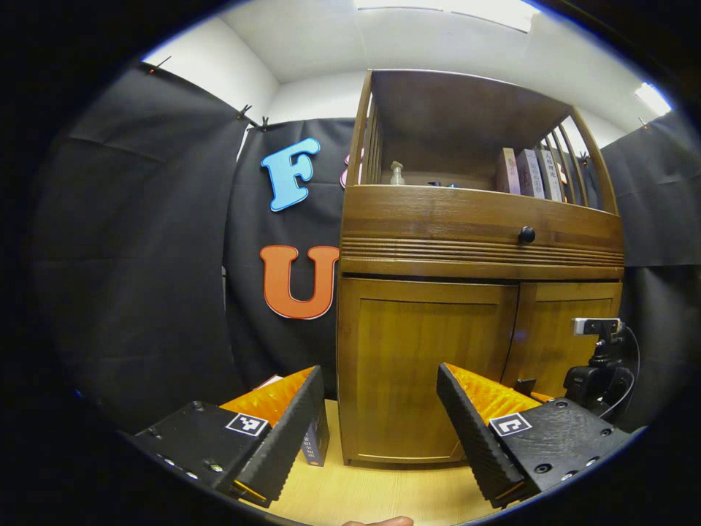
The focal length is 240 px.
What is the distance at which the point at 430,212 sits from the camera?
317 mm

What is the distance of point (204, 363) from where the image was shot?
26.49 inches

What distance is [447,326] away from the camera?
0.305m

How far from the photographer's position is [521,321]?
0.279 meters

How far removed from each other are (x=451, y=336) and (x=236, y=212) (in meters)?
0.880

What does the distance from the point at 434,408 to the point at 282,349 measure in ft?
2.142

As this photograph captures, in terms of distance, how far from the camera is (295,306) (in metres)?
0.805

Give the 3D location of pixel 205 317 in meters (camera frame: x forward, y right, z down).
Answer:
(0.713, -0.538, 0.217)

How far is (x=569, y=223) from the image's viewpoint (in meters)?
0.255

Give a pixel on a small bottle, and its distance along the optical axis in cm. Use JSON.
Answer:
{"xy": [396, 173], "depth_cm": 71.5}

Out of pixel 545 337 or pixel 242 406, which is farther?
pixel 545 337

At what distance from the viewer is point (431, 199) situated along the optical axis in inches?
12.55

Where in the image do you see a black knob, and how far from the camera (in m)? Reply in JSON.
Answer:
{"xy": [526, 234], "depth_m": 0.271}

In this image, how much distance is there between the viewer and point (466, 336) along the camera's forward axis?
0.299 meters

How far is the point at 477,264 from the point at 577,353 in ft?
1.029

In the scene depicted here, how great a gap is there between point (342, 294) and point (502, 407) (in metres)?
0.278

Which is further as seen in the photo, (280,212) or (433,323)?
(280,212)

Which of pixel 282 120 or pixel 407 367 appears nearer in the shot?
pixel 407 367

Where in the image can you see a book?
(317, 442)

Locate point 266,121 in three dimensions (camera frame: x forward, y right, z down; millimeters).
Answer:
(953, -474, -824)
